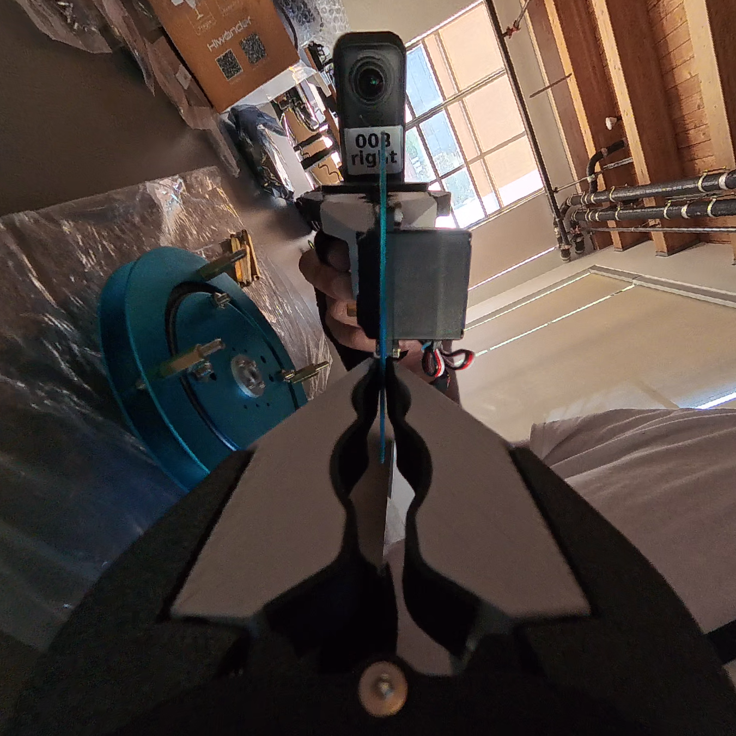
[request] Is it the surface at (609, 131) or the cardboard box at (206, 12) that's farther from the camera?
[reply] the surface at (609, 131)
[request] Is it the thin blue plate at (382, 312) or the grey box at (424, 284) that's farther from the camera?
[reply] the grey box
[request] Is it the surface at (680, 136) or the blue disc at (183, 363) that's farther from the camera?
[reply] the surface at (680, 136)
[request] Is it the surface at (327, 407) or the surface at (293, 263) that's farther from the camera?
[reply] the surface at (293, 263)
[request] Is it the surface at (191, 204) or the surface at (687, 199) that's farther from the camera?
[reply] the surface at (687, 199)
